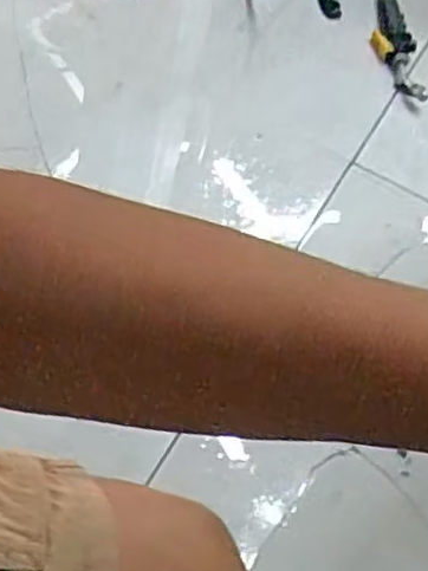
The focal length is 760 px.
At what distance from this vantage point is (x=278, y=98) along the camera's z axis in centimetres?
121.0

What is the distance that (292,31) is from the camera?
3.886ft

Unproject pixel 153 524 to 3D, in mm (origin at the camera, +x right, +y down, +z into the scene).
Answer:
(-33, 127, 402)

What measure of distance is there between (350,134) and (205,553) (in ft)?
2.830

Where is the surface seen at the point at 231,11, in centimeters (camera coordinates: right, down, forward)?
(2.3, -41.6, 116.4)

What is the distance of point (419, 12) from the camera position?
131.8cm

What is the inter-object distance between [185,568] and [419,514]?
43.0 centimetres

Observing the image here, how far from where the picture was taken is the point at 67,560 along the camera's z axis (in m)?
0.353

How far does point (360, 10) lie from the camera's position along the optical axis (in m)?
1.208

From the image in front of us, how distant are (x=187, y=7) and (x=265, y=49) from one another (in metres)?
0.137

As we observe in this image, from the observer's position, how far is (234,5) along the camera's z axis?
116.4 cm

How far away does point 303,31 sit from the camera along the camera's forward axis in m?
1.194

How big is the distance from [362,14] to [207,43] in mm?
245

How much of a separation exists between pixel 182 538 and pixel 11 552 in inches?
3.93

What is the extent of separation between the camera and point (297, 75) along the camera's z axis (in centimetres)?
121.4

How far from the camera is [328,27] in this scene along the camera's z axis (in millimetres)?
1209

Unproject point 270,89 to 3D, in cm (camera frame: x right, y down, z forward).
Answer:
(8.5, -30.8, 121.3)
